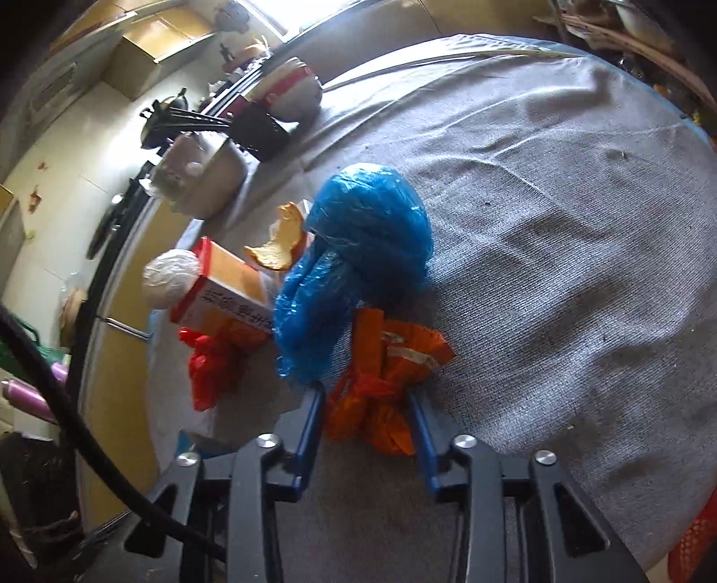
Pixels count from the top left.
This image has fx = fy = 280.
**Question:** how far away is the blue plastic bag located at (358,250) from the surface at (347,113)
Roughly is fine.
**Answer:** About 13 inches

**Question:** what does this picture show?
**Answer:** A gripper's view of a grey-cloth-covered table in what looks like a kitchen, with bags, a box and other small items clustered in front of its fingers.

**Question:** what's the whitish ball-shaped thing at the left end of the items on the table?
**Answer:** It looks like a ball of white string or yarn.

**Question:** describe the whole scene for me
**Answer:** A gripper with two dark fingers is reaching over a table covered in grey cloth, with a crumpled orange wrapper between its fingertips. Just beyond are a blue plastic bag, a red and orange box with printed writing, a piece of peel, a white ball and a bit of red plastic. Bowls, dark utensils and yellowish cabinets are in the background on the left.

**Question:** Is the blue plastic bag located at (358,250) more than 2 inches from where the picture was taken? Reply YES or NO.
**Answer:** YES

**Question:** the depth at the crumpled orange wrapper located at (385,385)? Roughly is fine.
**Answer:** About 5 inches

